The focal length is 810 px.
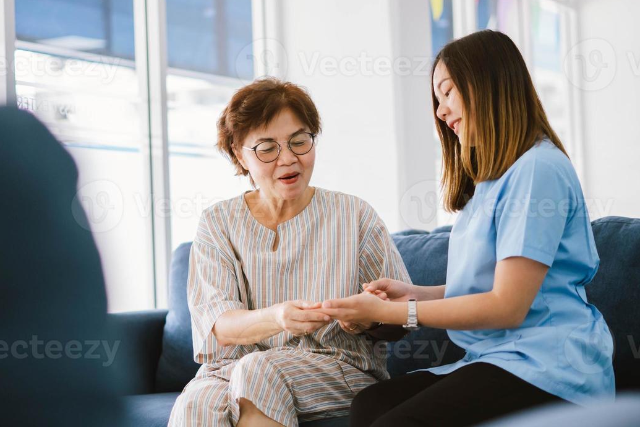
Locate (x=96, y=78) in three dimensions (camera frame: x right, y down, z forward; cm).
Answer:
(-97, -58, 352)

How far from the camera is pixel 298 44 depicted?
15.2 feet

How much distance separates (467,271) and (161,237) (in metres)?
2.25

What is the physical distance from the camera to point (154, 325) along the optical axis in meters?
2.80

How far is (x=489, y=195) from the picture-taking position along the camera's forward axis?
5.72ft

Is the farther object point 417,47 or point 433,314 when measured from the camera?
point 417,47

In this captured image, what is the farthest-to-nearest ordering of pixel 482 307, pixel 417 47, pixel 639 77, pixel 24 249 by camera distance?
1. pixel 639 77
2. pixel 417 47
3. pixel 482 307
4. pixel 24 249

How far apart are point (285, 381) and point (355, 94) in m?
2.80

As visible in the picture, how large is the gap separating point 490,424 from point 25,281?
4.24ft

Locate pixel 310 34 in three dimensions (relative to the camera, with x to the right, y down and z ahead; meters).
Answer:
(-0.05, -1.01, 4.59)

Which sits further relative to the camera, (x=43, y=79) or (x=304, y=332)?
(x=43, y=79)

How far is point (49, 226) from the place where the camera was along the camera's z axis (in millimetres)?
409

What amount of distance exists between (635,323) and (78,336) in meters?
1.89

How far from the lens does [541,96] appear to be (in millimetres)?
7114

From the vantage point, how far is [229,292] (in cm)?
202

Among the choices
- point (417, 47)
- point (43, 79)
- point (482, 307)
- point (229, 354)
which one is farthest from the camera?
point (417, 47)

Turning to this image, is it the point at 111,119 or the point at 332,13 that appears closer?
the point at 111,119

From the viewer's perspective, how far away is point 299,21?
4.62 metres

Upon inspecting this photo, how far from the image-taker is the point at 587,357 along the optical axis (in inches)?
65.1

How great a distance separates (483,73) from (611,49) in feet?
19.1

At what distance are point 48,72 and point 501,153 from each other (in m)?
2.14

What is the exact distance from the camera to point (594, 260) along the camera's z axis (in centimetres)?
172

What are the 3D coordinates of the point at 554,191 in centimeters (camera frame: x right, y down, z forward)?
(47, -4, 164)
